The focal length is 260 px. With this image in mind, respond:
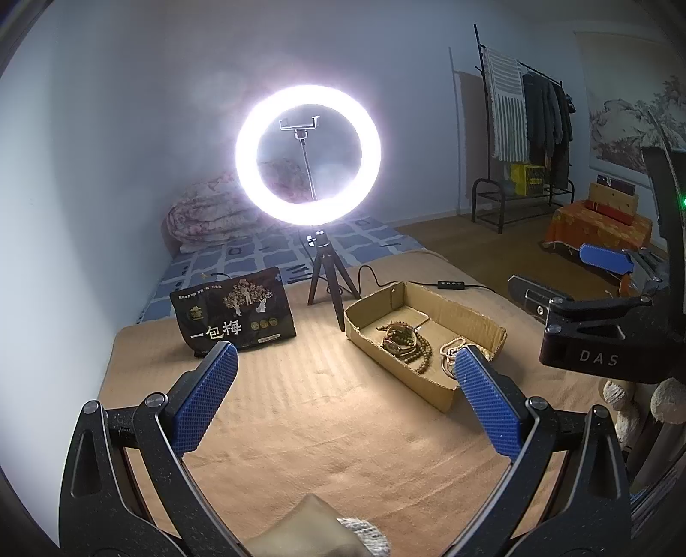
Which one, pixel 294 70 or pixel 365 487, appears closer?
pixel 365 487

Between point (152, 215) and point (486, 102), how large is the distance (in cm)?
220.5

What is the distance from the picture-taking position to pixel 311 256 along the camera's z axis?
3.027ft

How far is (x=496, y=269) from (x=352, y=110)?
127.1 cm

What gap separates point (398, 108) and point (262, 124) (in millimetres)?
1668

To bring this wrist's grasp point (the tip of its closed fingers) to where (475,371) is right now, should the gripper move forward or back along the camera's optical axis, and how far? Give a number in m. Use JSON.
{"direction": "back", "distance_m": 0.036}

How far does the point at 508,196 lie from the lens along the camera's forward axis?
69.27 inches

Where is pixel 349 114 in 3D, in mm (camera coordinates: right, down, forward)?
(9, -269, 400)

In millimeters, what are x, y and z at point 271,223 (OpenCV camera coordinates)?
(-351, -224, 1232)

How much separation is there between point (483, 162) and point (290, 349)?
2.429 metres

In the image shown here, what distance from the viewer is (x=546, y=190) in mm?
2155

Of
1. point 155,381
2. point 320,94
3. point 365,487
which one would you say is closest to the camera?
point 365,487

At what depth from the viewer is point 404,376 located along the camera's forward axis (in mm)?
370

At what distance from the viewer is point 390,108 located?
5.343 ft

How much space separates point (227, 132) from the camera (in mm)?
1326

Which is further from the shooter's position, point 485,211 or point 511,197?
point 485,211

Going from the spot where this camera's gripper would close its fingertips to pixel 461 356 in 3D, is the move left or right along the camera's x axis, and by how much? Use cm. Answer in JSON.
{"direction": "right", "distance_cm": 5.5}

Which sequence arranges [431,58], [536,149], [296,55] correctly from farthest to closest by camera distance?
1. [536,149]
2. [431,58]
3. [296,55]

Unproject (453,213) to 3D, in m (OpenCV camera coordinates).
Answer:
(0.984, -0.513, 2.197)

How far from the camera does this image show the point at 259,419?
1.140 ft

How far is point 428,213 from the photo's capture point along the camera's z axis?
83.05 inches

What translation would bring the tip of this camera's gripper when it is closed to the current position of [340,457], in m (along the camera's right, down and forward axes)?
(-0.004, 0.213, 0.155)

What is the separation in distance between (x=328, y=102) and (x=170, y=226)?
99.3 cm

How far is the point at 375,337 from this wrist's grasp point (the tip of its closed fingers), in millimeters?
377

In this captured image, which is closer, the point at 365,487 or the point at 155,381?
the point at 365,487

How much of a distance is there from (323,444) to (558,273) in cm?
154.5

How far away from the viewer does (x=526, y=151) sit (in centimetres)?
169.0
